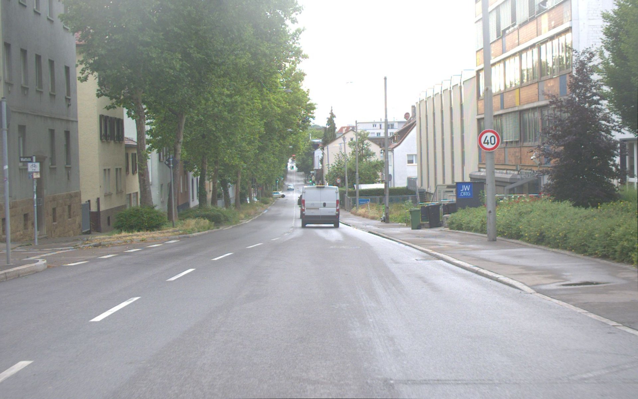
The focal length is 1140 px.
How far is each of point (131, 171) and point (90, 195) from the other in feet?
46.4

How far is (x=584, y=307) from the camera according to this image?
1435 centimetres

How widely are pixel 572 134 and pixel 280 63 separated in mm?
29648

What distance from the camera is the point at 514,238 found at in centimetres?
3111

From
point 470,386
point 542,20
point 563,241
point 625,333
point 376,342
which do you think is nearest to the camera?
point 470,386

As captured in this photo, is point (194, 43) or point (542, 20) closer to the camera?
point (194, 43)

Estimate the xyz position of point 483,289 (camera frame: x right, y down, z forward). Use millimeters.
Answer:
(2487, 1386, 16989)

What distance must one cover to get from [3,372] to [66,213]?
41.1 meters

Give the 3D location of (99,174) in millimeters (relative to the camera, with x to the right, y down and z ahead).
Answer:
(-11601, -1125, 60816)

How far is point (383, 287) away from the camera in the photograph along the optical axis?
17397 millimetres

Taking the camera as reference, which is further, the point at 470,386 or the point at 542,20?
the point at 542,20

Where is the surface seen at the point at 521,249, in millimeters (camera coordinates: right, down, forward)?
(4784, 1247, 26584)

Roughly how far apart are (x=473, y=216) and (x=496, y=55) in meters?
35.6

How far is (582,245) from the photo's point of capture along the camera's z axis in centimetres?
2446

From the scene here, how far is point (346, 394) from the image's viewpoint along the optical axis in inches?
321

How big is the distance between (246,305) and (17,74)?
30247mm

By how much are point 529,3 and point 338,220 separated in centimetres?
1610

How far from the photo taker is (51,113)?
46.8m

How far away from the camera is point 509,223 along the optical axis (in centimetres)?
3279

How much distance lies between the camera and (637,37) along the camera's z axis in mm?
23193

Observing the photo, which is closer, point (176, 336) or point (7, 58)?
point (176, 336)

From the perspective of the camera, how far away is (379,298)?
50.6 feet

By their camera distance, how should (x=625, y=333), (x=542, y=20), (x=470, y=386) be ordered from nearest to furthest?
(x=470, y=386) < (x=625, y=333) < (x=542, y=20)
